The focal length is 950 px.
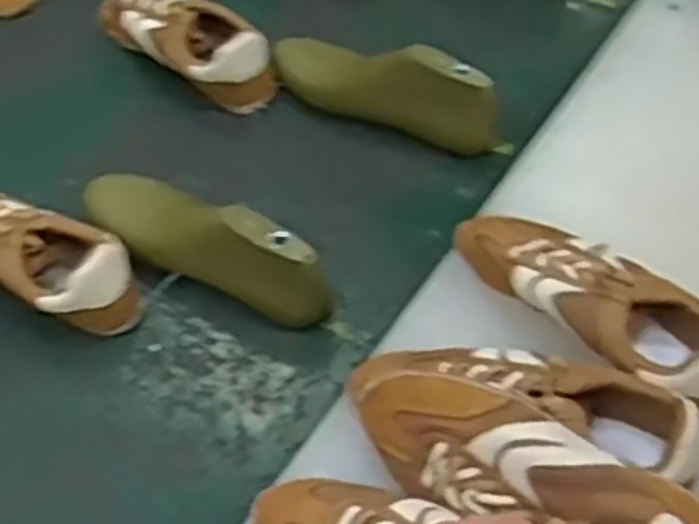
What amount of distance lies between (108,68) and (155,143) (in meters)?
0.113

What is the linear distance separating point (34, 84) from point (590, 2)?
0.599m

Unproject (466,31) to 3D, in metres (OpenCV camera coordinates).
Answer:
(0.125, -0.248, 1.032)

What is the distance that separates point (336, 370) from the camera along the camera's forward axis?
741mm

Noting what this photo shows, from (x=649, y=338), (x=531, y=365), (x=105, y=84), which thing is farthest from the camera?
(x=105, y=84)

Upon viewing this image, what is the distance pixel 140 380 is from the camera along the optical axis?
0.737 metres

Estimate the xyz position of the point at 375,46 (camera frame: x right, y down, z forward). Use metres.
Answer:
(0.028, -0.236, 1.045)

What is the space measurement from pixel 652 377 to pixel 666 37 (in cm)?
44.6

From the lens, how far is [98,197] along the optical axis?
0.802 metres

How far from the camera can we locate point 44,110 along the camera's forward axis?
93.6 cm

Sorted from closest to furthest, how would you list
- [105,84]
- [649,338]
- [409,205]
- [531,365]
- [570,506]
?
[570,506] < [531,365] < [649,338] < [409,205] < [105,84]

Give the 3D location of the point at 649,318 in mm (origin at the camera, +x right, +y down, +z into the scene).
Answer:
(216, 41, 697)

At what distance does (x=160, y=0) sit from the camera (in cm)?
94.9

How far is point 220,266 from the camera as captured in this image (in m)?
0.757

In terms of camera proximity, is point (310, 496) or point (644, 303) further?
point (644, 303)

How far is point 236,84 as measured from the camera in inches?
35.82

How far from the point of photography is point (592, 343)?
2.160 feet

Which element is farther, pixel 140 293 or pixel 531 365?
pixel 140 293

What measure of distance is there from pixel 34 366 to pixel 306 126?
34.0cm

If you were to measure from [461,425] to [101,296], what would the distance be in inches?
12.10

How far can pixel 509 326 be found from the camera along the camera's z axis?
0.692m

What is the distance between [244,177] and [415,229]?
16.7 centimetres

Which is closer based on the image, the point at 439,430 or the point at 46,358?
the point at 439,430
